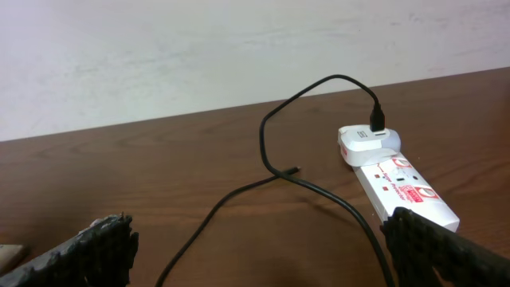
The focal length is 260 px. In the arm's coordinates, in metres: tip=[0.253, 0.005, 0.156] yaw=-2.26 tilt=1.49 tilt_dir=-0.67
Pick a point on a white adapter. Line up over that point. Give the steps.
White adapter: at (366, 142)
Going straight down, the gripper lands: below the image
Error right in the image ≈ 0.123 m
Error up in the image ≈ 0.213 m
Image right, in the arm's axes = (cos(yaw), sin(yaw)) = (cos(-2.26), sin(-2.26)) = (-0.636, -0.772)
Image up, in the arm's axes = (-sin(yaw), cos(yaw)) = (0.772, -0.636)
Move = error right × image right + error up × image up = 0.123 × (-0.636, -0.772) + 0.213 × (0.772, -0.636) = (0.086, -0.230) m
Goal = tip + move = (0.253, 0.005) + (0.086, -0.230) = (0.339, -0.225) m
Distance to move = √(0.086² + (-0.230)²) = 0.246 m
Lined up already (within 0.02 m)? 0.246 ≥ 0.02, so no
